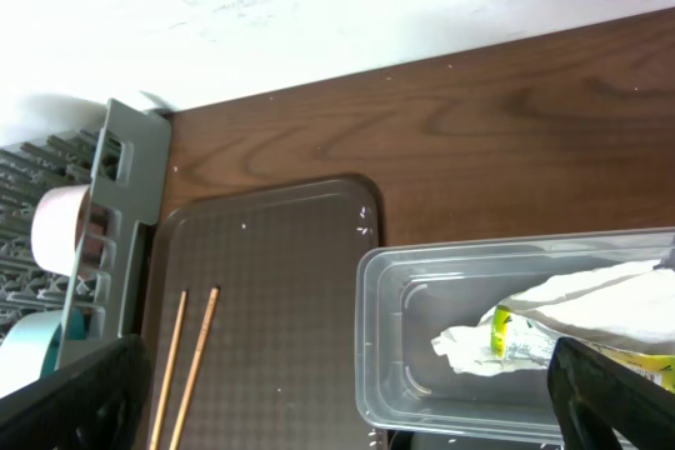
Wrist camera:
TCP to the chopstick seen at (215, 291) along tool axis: 0.331 meters
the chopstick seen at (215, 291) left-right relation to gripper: left
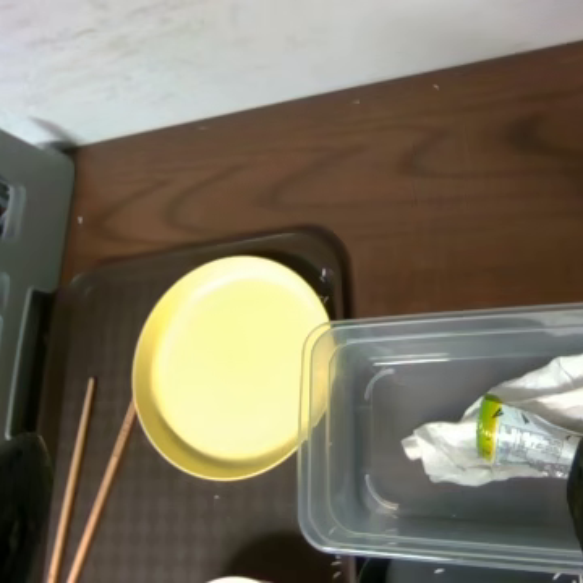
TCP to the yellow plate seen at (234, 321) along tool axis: 0.338 meters
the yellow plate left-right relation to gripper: left
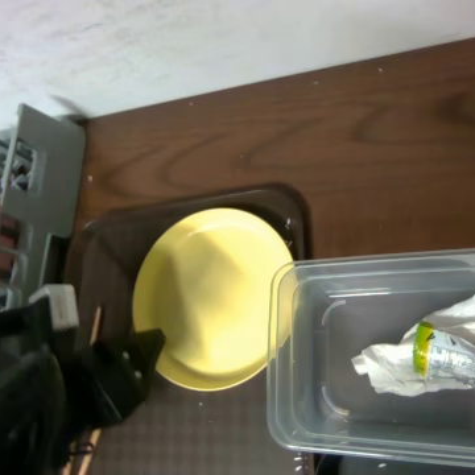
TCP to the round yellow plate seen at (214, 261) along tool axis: 0.338 meters
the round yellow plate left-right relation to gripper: left
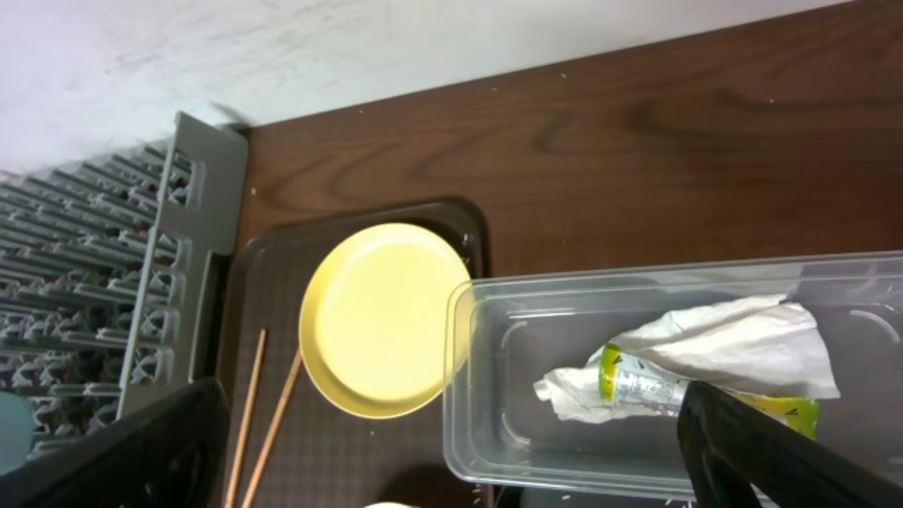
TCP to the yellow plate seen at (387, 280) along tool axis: 0.339 meters
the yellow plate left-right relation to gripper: left
